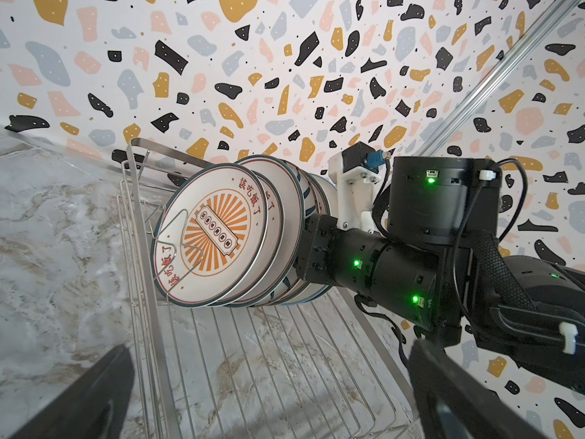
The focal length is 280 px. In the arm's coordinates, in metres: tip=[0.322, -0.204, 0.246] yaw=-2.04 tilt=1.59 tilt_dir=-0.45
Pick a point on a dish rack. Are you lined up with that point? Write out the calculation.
Dish rack: pixel (268, 371)
Going straight down, the gripper lands: below the picture
Gap right in the picture: about 0.157 m
Gap up in the picture: about 0.190 m
Picture right, in the arm's axes = (cos(yaw), sin(yaw)) = (cos(-2.04), sin(-2.04)) = (-0.452, -0.892)
Picture up, in the arm's axes = (-sin(yaw), cos(yaw)) = (0.892, -0.452)
Move = gap right * picture right + gap up * picture up = 0.157 * (-0.452, -0.892) + 0.190 * (0.892, -0.452) = (0.099, -0.226) m
Goal = tip + move = (0.322, -0.204) + (0.099, -0.226) = (0.421, -0.430) m
Distance to move = sqrt(0.099^2 + (-0.226)^2) = 0.247 m
Lined up (within 0.02 m)? 0.247 >= 0.02, so no
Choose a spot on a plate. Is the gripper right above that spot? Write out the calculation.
Plate: pixel (212, 226)
Going straight down, the gripper lands: below the picture
Gap right in the picture: about -0.003 m
Gap up in the picture: about 0.256 m
Picture right, in the arm's axes = (cos(yaw), sin(yaw)) = (cos(-2.04), sin(-2.04)) = (-0.452, -0.892)
Picture up, in the arm's axes = (-sin(yaw), cos(yaw)) = (0.892, -0.452)
Move = gap right * picture right + gap up * picture up = -0.003 * (-0.452, -0.892) + 0.256 * (0.892, -0.452) = (0.230, -0.113) m
Goal = tip + move = (0.322, -0.204) + (0.230, -0.113) = (0.552, -0.317) m
Distance to move = sqrt(0.230^2 + (-0.113)^2) = 0.256 m
Lined up (within 0.02 m)? 0.256 >= 0.02, so no
